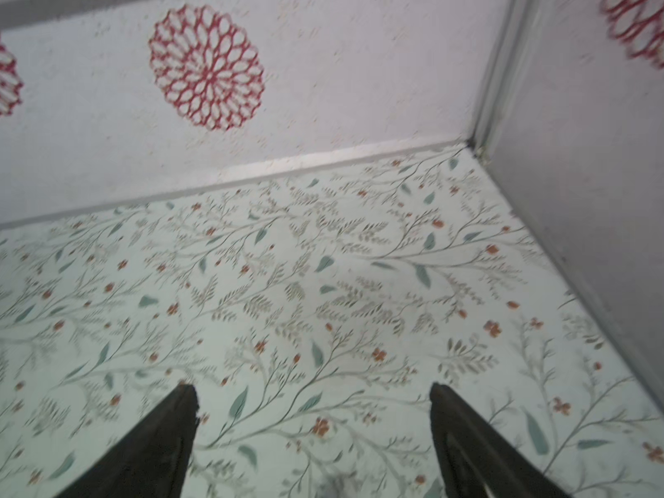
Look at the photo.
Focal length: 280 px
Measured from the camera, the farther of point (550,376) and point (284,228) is point (284,228).
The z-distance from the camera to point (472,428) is 8 centimetres.
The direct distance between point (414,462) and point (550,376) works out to 15 centimetres.
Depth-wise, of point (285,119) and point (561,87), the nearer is point (561,87).
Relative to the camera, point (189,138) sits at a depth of 49 centimetres.
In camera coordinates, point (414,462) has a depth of 26 centimetres.
